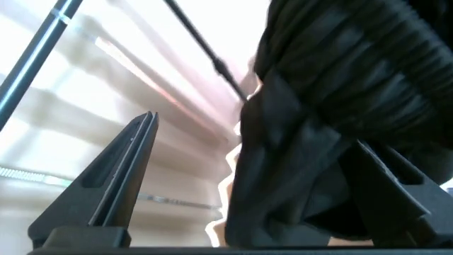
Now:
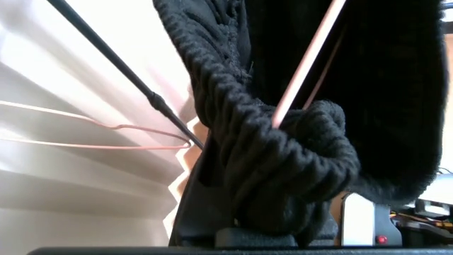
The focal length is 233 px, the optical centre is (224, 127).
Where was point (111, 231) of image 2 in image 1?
[175, 183]
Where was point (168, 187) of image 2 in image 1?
[226, 155]
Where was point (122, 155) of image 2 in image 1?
[187, 119]
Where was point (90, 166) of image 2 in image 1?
[161, 125]
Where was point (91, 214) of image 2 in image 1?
[160, 166]
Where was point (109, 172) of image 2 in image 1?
[175, 133]
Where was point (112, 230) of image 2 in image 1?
[175, 182]
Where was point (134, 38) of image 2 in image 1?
[201, 11]
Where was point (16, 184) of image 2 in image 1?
[110, 130]
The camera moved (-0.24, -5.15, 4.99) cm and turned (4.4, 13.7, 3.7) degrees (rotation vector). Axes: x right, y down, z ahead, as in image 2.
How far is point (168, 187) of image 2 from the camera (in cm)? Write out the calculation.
Same point in image 1: (226, 155)
Lens distortion: small
Corrected for the turn = (226, 155) rotated by (-4.4, -13.7, -3.7) degrees = (171, 176)
Shift in y = 176 − 187 = -11 px
Pixels from centre = 176 − 127 = 49 px
Depth = (focal length × move down − pixels from centre × move ahead) ÷ shift = (233 × (-5.15) − 49 × 4.99) ÷ (-11) = (-1199.95 − 244.51) ÷ (-11) = -1444.46 ÷ (-11) = 131.3 cm
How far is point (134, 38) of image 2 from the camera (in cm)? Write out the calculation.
Same point in image 1: (201, 11)
Lens distortion: small
Corrected for the turn = (201, 11) rotated by (-4.4, -13.7, -3.7) degrees = (137, 30)
Shift in y = 30 − 38 = -8 px, too small to triangulate
Depth by eye ≈ 92.5 cm
